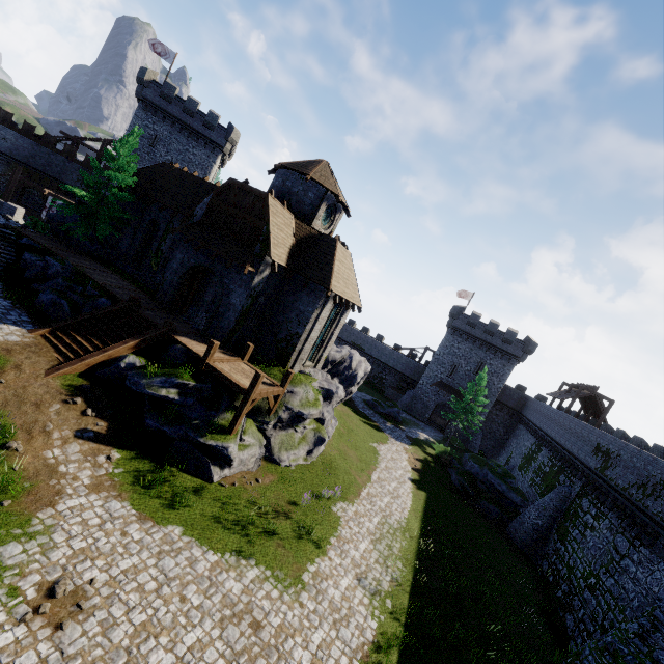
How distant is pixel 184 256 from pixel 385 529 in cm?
1962

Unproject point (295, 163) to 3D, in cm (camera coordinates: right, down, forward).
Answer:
(-253, -1158, 2280)

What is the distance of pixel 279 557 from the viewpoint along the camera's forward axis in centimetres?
1249

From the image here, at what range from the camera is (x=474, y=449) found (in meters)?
45.3

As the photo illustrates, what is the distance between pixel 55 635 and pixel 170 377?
28.8 ft

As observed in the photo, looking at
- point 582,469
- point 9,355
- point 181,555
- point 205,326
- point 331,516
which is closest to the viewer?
point 181,555

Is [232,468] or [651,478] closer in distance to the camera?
[232,468]

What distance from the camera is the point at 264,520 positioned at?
13.9m

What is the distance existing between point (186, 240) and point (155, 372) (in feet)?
28.3

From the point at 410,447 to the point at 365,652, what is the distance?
23849 mm

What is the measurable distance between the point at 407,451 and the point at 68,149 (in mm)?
51144

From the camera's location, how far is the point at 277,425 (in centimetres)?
1848

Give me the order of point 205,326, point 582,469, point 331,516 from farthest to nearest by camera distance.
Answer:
point 582,469, point 205,326, point 331,516

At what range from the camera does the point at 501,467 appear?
30.6 metres

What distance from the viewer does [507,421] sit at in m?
47.3

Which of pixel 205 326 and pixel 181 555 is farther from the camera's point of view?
pixel 205 326

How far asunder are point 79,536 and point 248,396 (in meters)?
7.16

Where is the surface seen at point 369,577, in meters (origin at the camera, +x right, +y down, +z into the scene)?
(1.59, 10.32, 13.97)

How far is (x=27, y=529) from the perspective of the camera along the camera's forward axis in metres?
9.20

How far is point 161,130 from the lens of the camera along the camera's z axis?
130 ft

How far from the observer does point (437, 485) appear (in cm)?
2770

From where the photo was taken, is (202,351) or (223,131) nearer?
(202,351)

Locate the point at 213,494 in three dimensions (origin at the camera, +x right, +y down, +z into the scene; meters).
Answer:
(-4.96, 6.79, 13.88)
